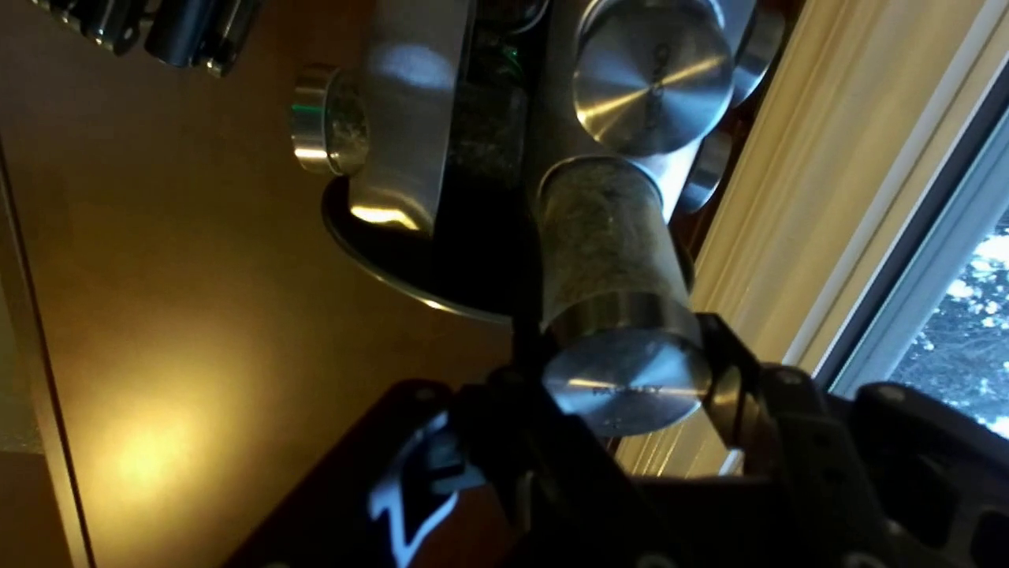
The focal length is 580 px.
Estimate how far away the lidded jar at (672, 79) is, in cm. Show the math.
Physical span ≈ 4.7 cm
Edge pixels: (572, 79), (732, 79)
Apparent span = 732 − 572 = 160 px
Depth = focal length × physical span / apparent span = 580 × 4.7 / 160 = 17.0 cm
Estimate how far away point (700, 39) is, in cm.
16.5
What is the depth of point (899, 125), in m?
0.335
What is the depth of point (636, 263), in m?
0.153
